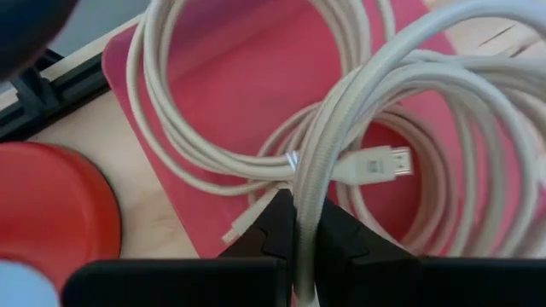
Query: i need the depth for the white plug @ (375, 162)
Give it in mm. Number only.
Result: 149
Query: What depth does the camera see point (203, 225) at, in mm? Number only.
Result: 181
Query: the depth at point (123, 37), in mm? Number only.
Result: 174
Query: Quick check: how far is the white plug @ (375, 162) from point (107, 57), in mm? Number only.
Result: 176
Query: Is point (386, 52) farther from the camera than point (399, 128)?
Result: No
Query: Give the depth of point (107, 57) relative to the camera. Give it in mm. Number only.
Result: 174
